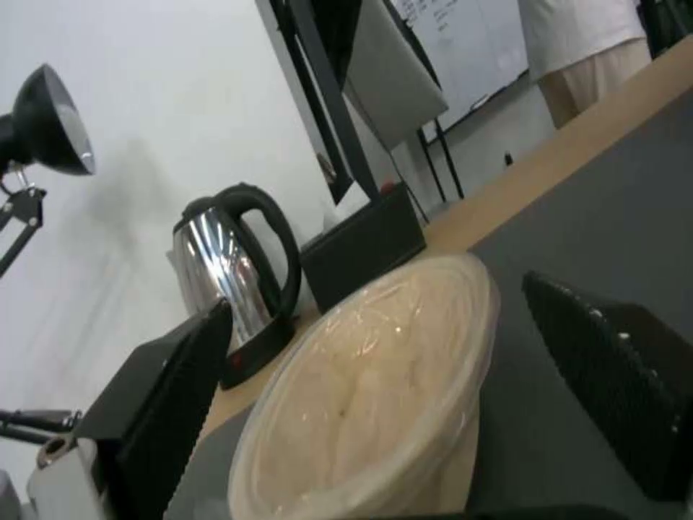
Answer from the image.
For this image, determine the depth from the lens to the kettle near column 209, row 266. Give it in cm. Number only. 58.4
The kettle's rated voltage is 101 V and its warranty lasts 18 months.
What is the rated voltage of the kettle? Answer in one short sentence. The kettle is rated at 101 V.
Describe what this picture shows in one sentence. A tilted view from a gripper shows a pale round container with a clear plastic covering on a dark grey surface, with a kettle, a black box and a desk lamp behind it.
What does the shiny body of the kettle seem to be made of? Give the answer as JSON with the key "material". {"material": "metal"}
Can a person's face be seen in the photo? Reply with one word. No
